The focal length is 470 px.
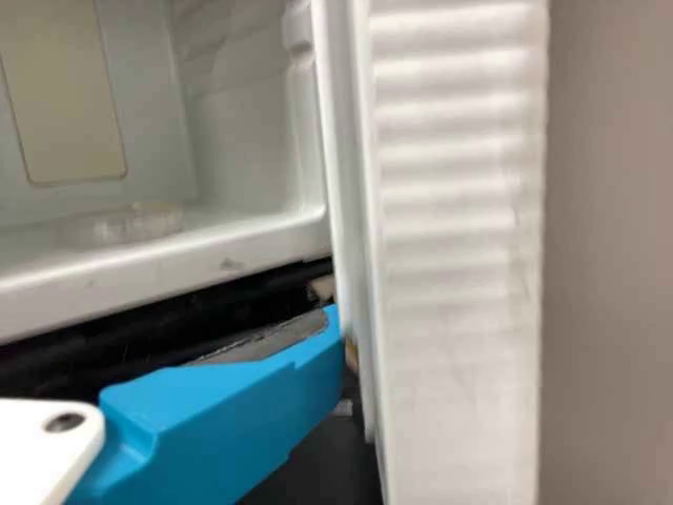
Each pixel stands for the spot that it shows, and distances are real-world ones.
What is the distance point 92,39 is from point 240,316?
35.8 cm

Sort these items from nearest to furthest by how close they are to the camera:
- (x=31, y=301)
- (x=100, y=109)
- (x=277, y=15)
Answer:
1. (x=31, y=301)
2. (x=277, y=15)
3. (x=100, y=109)

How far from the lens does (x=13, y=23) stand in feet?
1.504

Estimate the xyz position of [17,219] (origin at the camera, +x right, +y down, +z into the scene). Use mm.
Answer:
(-328, -33, 490)

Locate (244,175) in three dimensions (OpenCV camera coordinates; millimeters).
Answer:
(-93, -78, 482)

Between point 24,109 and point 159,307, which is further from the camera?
point 24,109

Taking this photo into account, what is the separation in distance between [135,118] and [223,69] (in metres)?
0.146

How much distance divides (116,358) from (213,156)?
0.269 meters

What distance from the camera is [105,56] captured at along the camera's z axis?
51.4 cm

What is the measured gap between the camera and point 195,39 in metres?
0.491

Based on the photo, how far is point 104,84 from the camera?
51.9 cm

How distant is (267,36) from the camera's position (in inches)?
15.65

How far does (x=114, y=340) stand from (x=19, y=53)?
338mm

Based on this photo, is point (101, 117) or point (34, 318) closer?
point (34, 318)

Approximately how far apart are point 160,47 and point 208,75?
100 millimetres

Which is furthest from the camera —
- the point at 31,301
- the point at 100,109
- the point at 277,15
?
the point at 100,109

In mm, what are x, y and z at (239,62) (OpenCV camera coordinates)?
(-90, -175, 440)

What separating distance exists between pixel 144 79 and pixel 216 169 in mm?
135

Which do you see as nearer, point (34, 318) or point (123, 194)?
point (34, 318)

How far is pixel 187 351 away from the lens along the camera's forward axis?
34.1 cm

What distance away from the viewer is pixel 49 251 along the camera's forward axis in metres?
0.346

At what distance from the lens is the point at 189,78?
1.702ft

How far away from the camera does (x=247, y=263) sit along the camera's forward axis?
375 mm
